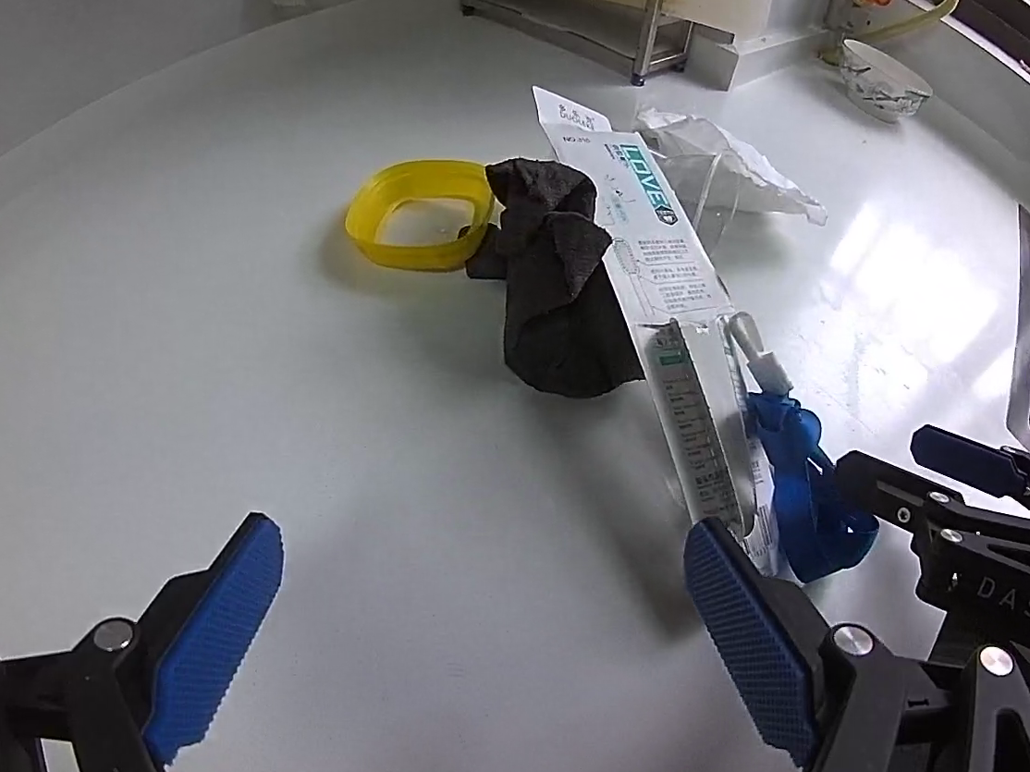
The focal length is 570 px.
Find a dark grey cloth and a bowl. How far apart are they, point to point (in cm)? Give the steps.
Dark grey cloth: pixel (569, 343), depth: about 21.8 cm
Bowl: pixel (882, 88), depth: about 43.2 cm
Gap across the image: about 47.8 cm
Depth gap = 43.2 - 21.8 = 21.4 cm
Distance = sqrt(gap across the image^2 + depth gap^2) = sqrt(47.8^2 + 21.4^2) = 52.4 cm
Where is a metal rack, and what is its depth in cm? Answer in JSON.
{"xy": [641, 38], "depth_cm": 38.8}
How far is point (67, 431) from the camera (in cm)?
20.5
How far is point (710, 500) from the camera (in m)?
0.18
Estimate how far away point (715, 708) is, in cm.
16.0
